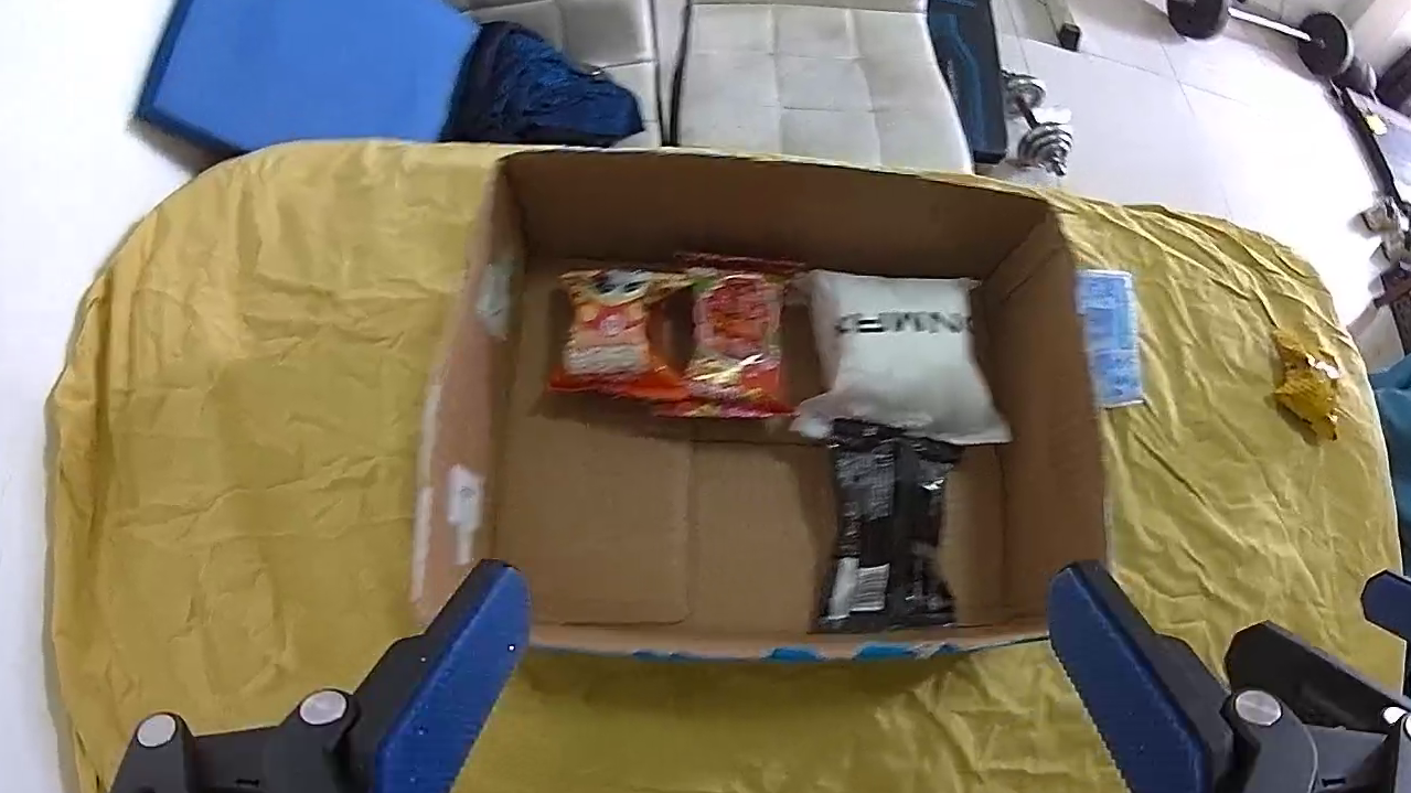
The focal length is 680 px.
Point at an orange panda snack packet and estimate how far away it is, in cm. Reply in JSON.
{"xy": [612, 352], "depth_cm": 36.1}
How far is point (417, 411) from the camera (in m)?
0.387
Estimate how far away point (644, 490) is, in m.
0.386
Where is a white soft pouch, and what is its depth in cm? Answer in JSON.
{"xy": [894, 342], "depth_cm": 37.5}
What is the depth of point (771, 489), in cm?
39.8
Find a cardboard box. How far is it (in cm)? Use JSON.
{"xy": [655, 536], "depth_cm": 37.7}
